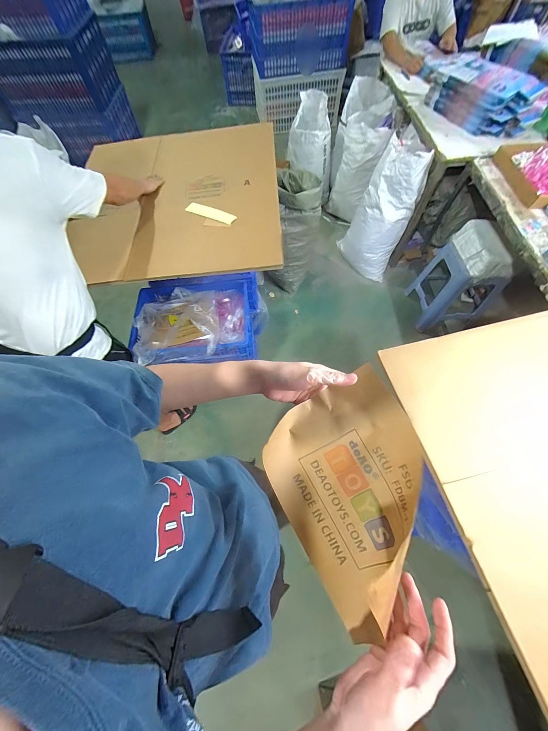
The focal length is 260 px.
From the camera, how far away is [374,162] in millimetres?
1769

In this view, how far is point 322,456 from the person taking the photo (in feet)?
1.186

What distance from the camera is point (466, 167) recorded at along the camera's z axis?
1316mm

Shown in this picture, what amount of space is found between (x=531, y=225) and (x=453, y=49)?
1.541 meters

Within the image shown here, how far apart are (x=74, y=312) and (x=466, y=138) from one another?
203.7cm

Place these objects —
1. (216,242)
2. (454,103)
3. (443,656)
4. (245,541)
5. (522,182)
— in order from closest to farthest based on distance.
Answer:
(443,656)
(245,541)
(216,242)
(522,182)
(454,103)

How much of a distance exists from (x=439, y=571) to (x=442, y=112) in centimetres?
237.9

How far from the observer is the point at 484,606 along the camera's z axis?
3.560 feet

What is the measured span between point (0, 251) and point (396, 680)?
1055mm

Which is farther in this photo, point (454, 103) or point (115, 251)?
point (454, 103)

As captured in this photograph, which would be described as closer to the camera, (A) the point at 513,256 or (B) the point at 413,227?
(A) the point at 513,256

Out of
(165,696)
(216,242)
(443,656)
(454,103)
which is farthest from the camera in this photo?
(454,103)

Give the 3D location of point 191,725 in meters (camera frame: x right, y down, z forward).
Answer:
(-0.062, 0.273, 0.197)

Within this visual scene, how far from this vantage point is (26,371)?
0.717 feet

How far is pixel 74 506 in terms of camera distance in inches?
7.03

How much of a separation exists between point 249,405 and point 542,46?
2590 millimetres

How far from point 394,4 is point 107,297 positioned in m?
2.648

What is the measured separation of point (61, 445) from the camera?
0.644 ft

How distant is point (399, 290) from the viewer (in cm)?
188.7

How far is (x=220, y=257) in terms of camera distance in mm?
1037

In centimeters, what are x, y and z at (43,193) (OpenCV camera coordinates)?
(-59.7, -44.7, 67.4)

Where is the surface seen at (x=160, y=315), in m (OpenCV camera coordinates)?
(-0.523, -0.232, 1.196)

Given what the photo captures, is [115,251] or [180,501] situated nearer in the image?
[180,501]
